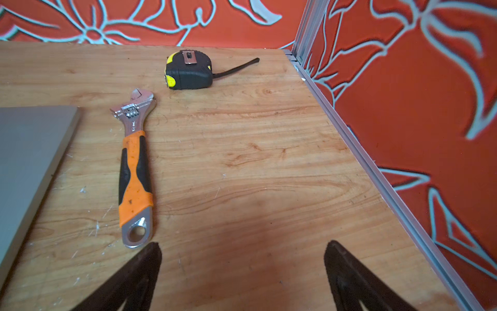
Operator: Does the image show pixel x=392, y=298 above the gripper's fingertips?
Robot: No.
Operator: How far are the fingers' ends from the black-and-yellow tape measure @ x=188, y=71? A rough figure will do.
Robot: The black-and-yellow tape measure @ x=188, y=71 is 0.25 metres away.
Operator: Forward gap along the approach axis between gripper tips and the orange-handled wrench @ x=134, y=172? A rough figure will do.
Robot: About 0.09 metres, forward only.
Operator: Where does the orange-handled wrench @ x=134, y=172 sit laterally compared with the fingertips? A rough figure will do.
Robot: That's 0.11 metres to the left.
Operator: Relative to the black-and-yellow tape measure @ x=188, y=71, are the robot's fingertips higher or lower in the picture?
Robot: The robot's fingertips are lower in the picture.
